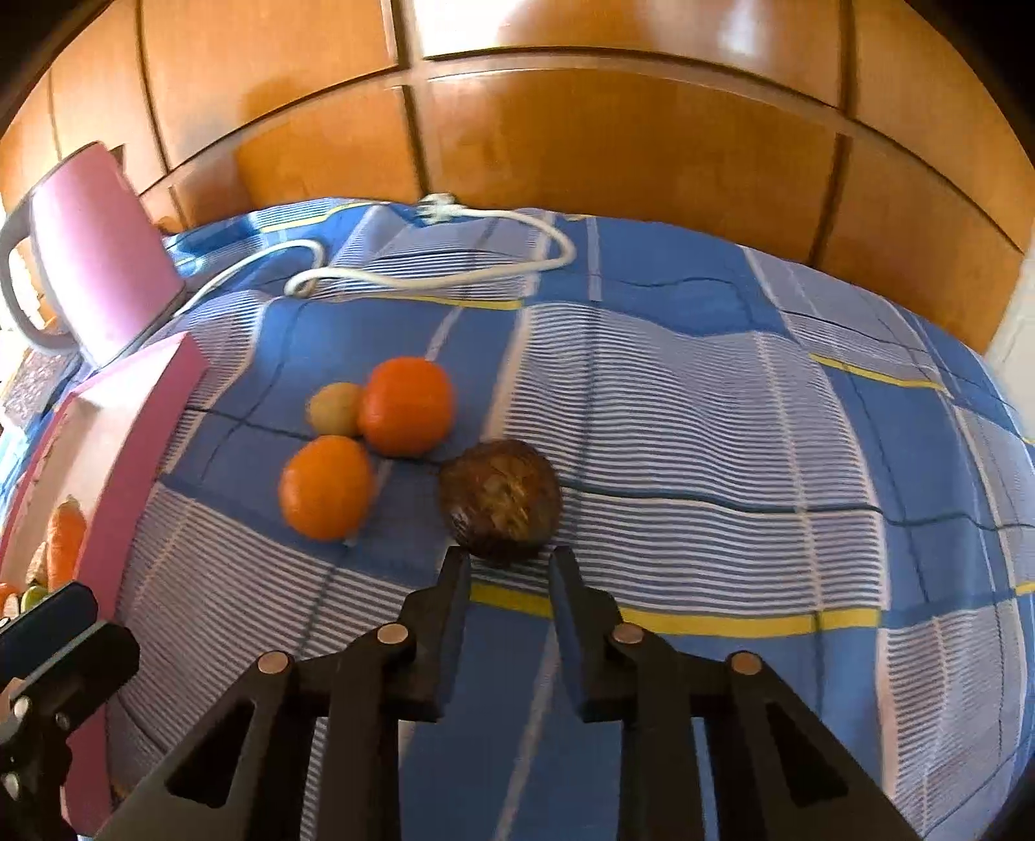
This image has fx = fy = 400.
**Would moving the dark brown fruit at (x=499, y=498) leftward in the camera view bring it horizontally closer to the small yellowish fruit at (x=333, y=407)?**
yes

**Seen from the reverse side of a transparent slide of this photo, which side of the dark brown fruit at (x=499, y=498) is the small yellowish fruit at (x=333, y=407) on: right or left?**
right

